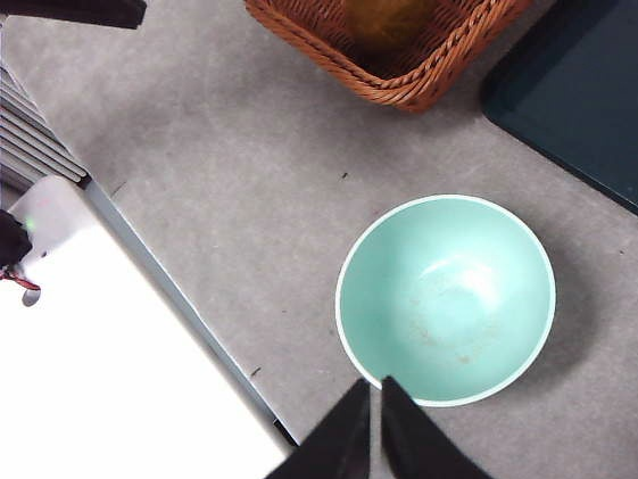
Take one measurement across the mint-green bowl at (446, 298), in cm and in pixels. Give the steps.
Real size ≈ 12.1 cm
Edges: (348, 255), (544, 343)
Size in the image = √((544 - 348)² + (343 - 255)²) = 215 px
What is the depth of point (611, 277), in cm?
30.9
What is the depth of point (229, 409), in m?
0.349
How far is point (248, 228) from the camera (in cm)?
39.6
